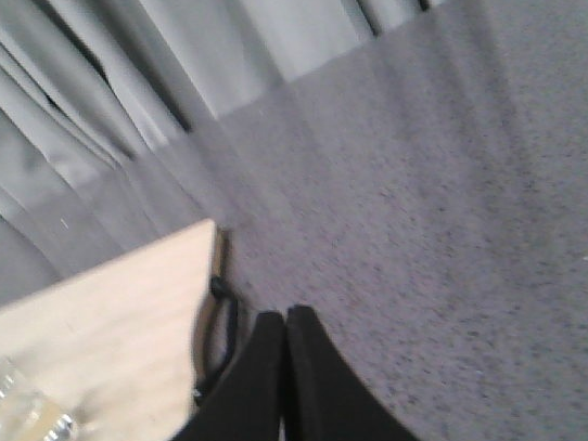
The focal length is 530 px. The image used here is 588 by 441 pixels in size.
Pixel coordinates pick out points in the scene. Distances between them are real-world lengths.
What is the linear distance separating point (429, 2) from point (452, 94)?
283 mm

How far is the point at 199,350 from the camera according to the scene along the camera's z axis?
1.128ft

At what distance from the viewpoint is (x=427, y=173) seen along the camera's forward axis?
39.4 cm

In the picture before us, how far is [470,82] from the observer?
0.473 metres

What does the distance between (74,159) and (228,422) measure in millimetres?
768

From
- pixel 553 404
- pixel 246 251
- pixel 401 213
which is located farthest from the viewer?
pixel 246 251

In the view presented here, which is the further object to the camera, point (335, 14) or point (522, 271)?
point (335, 14)

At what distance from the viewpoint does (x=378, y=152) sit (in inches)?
17.79

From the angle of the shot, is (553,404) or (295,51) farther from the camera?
(295,51)

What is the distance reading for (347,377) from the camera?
0.281 feet

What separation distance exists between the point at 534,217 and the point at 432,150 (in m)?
0.122

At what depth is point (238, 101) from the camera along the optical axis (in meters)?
0.739

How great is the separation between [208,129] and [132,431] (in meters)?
0.483

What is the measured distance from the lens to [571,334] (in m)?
0.246

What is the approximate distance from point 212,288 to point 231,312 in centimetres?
3.6

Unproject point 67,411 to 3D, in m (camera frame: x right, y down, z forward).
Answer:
(-0.143, 0.120, 0.341)

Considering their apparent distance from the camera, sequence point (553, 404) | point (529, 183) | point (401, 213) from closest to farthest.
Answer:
1. point (553, 404)
2. point (529, 183)
3. point (401, 213)

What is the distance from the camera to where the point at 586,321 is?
24.8 centimetres

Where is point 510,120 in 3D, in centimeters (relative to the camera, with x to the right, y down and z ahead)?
(16.1, -7.5, 39.8)

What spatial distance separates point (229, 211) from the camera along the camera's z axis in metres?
0.495

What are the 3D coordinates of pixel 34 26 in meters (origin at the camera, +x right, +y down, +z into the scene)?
(-0.331, -0.247, 0.672)

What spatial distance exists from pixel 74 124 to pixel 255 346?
0.723 m

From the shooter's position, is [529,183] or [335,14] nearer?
[529,183]
